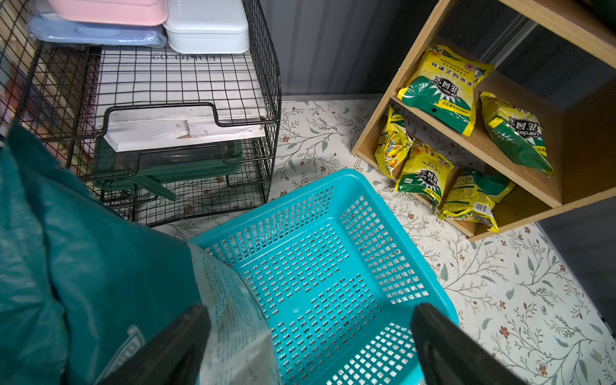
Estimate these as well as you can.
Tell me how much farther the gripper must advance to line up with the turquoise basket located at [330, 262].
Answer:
Roughly 23.1 centimeters.
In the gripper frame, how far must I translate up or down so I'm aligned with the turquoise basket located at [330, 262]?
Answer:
Move 19.3 centimeters down.
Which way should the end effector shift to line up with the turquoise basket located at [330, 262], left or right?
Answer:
Right, as far as I can tell.
